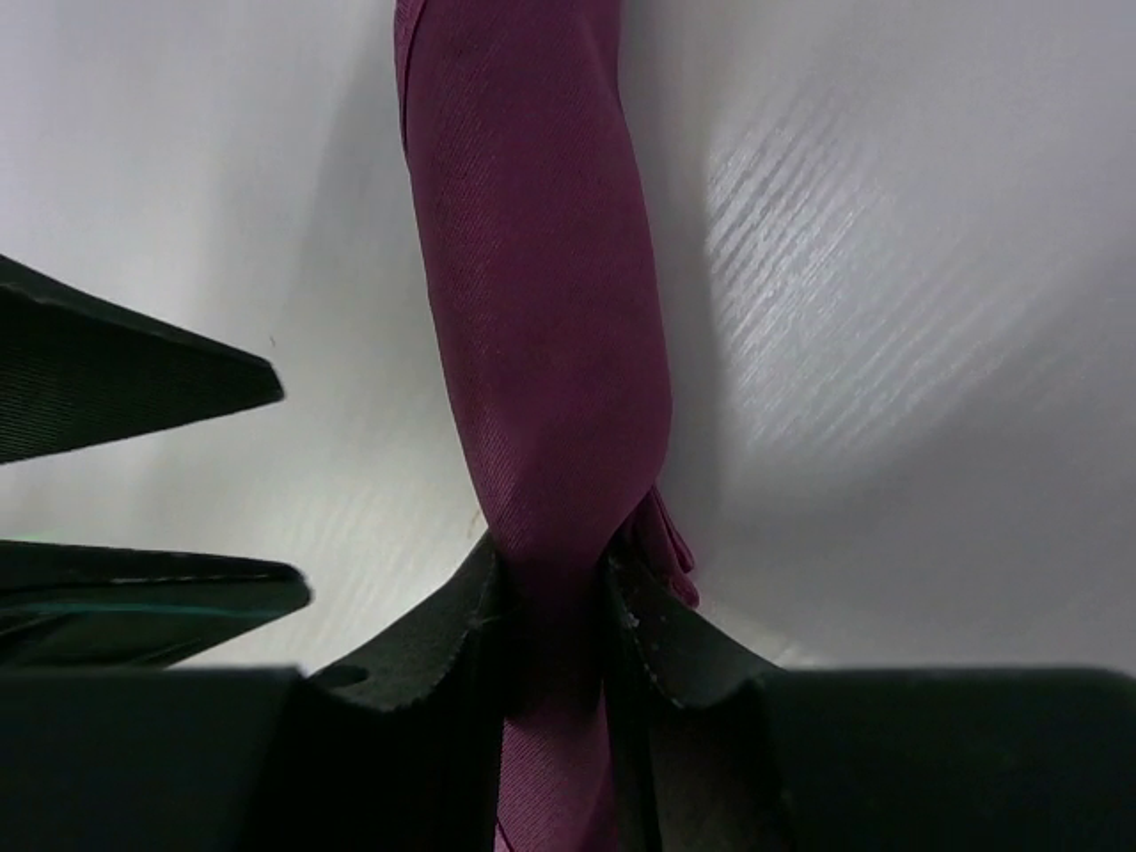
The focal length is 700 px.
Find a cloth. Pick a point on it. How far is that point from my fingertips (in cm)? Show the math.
Where the fingertips would meet: pixel (555, 524), depth ~ 14.9 cm
Cloth: pixel (535, 231), depth ~ 11.0 cm
Forward = object depth - fingertip depth = 11.0 - 14.9 = -3.9 cm
Right of the fingertips ~ -0.3 cm
Down from the fingertips ~ -5.2 cm
Straight-line distance = sqrt(forward**2 + right**2 + down**2) = sqrt((-3.9)**2 + (-0.3)**2 + (-5.2)**2) = 6.5 cm
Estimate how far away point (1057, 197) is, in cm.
9.7
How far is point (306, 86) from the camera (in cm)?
17.0
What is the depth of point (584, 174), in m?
0.110
